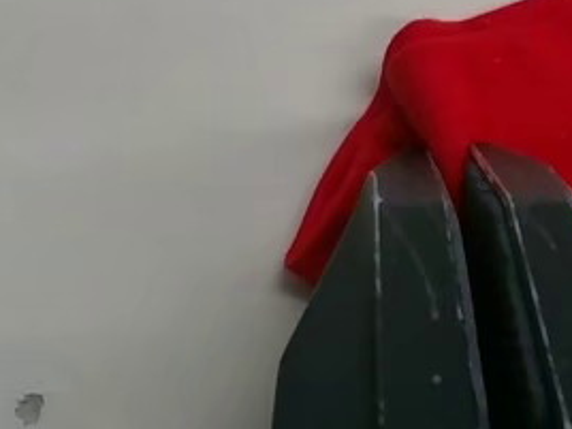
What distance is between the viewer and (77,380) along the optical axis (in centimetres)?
9.9

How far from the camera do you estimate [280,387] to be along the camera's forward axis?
63 mm

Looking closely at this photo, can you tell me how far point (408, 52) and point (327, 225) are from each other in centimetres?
2.5

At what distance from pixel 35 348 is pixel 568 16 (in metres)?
0.080

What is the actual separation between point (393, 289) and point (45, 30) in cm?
6.9

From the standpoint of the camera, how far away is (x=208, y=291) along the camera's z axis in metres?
0.103

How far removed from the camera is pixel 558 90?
0.104m

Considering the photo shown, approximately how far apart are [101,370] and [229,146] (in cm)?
3.1

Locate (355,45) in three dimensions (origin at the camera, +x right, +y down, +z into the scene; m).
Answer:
(0.009, -0.023, 0.113)

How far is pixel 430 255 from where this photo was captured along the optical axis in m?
0.068

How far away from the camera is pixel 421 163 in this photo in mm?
83

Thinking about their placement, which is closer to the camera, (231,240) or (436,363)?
(436,363)

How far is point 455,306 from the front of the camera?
0.064 metres

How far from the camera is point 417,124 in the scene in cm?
9.4

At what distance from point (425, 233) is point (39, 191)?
5.6 centimetres

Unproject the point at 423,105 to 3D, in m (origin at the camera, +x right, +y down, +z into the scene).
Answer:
(0.016, -0.012, 0.094)

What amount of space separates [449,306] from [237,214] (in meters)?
0.047

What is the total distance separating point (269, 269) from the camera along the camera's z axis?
0.104m

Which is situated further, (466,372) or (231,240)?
(231,240)

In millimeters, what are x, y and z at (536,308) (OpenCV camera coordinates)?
(19, 7, 63)
